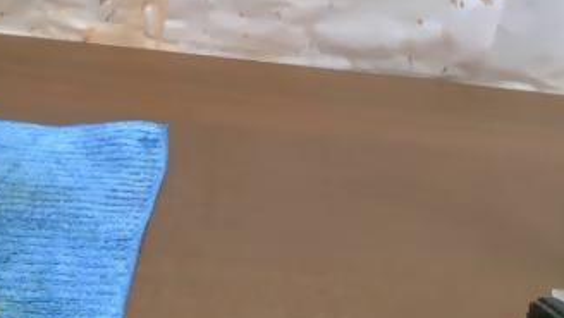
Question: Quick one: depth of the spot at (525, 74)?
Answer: 64.0 cm

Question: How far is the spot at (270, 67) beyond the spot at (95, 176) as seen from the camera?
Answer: 20.4 cm

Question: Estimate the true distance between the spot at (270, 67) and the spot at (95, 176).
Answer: 26.1 cm

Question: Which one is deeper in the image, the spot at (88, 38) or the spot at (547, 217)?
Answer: the spot at (88, 38)

